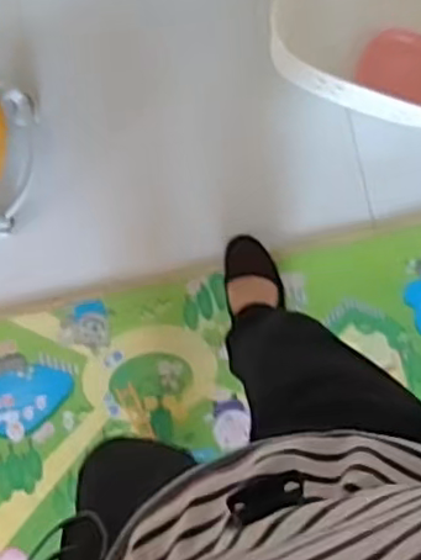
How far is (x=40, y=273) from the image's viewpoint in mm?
1231

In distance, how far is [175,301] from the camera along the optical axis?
49.35 inches

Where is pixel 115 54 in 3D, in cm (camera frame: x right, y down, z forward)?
(-16.4, -39.0, 121.4)

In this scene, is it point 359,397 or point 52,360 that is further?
point 52,360

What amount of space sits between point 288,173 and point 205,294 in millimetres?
251

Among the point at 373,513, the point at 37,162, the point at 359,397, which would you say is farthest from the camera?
the point at 37,162

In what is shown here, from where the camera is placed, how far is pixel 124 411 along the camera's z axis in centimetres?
125.1

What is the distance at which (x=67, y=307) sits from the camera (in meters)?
1.24

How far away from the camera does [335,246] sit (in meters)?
1.28

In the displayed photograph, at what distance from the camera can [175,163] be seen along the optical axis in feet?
4.04

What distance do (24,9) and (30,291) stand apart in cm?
50.9

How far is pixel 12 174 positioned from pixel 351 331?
633mm

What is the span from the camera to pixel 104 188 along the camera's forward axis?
1226 millimetres

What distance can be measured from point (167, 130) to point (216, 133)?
8.4cm

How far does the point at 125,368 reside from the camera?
4.109 ft

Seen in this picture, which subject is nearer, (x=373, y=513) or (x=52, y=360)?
(x=373, y=513)

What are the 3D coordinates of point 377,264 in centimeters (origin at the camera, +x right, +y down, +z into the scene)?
(27.9, -3.0, 128.1)

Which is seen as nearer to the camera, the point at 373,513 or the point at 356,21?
the point at 373,513

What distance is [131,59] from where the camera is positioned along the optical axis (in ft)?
3.98

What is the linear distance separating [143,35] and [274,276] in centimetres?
47.0

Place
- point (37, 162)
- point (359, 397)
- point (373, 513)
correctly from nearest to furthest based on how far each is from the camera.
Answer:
point (373, 513) → point (359, 397) → point (37, 162)

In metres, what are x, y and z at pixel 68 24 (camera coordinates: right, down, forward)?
(-0.250, -0.452, 1.227)

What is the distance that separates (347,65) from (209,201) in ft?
1.08
